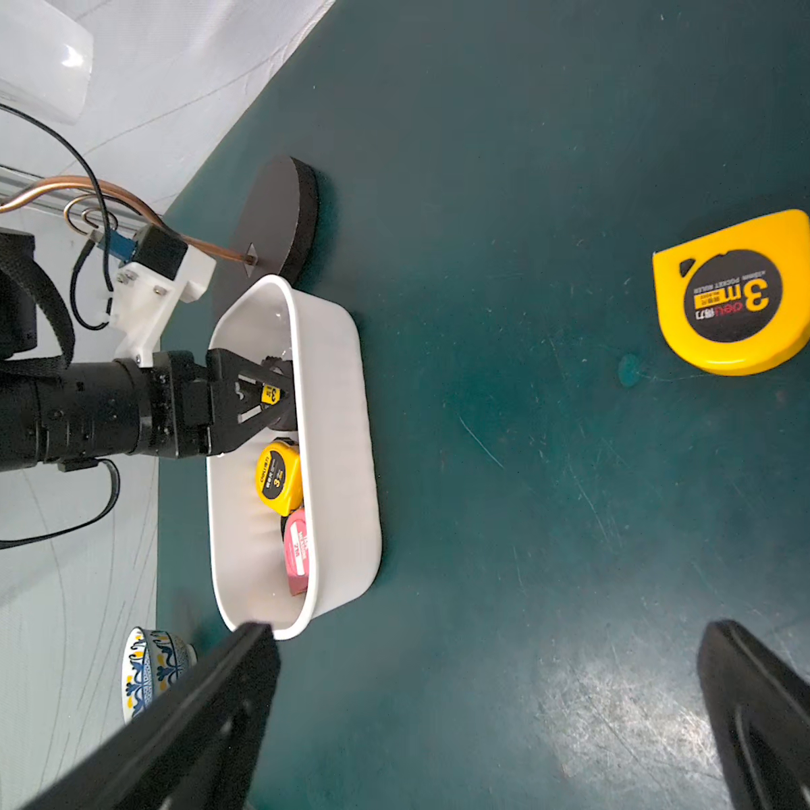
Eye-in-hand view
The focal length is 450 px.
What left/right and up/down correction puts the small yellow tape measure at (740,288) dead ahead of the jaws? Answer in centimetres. 10.3 cm to the right and 4.3 cm up
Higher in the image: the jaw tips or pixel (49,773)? the jaw tips
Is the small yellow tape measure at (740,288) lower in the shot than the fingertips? no
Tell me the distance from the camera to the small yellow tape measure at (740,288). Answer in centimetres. 17.9 cm
